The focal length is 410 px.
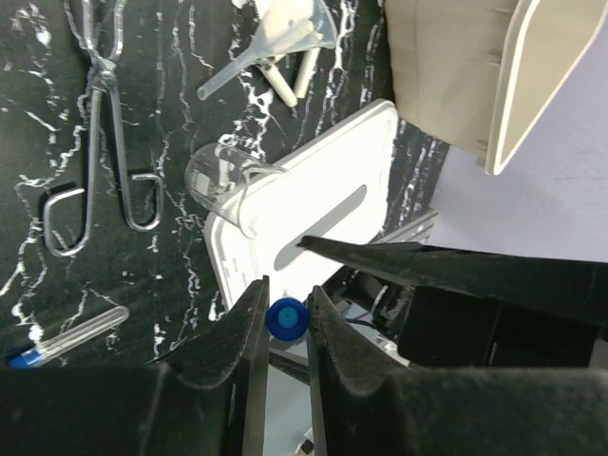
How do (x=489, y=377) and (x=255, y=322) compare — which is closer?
(x=489, y=377)

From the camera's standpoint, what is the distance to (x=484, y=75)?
0.378m

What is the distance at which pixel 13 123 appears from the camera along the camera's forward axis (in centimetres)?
21.4

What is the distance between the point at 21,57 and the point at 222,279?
0.815ft

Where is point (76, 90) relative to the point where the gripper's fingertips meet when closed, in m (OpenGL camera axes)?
(-0.124, 0.098, -0.082)

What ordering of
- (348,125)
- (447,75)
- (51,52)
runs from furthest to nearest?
(348,125), (447,75), (51,52)

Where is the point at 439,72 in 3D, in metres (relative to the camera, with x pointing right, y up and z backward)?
(0.137, 0.157, -0.419)

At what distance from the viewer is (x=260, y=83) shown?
337 millimetres

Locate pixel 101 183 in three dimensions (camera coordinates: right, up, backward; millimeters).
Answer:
(-134, 29, -268)

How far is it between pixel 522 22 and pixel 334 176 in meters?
0.223

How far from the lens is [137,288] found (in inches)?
13.09

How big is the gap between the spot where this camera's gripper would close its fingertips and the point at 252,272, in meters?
0.283

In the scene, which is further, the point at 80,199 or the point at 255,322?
the point at 80,199

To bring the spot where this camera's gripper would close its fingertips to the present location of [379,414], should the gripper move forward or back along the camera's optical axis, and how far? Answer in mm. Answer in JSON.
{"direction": "back", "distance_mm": 117}

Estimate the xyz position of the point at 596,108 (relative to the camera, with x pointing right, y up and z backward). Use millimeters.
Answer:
(445, 181, -631)

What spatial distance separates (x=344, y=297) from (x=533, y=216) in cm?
38.2

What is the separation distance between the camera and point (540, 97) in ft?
1.681

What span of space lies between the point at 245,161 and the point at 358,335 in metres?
0.256

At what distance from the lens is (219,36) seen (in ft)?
0.944

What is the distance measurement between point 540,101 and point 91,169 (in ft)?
1.672

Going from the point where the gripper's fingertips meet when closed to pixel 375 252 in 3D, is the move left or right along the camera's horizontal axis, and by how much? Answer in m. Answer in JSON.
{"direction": "right", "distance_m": 0.037}

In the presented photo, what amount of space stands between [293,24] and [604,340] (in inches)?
11.55

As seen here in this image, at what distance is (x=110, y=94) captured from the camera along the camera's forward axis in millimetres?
245

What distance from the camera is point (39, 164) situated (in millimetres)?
233

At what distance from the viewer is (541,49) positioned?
551 millimetres

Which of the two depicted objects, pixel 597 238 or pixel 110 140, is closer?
pixel 110 140

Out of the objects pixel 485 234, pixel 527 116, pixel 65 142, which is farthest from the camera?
pixel 485 234
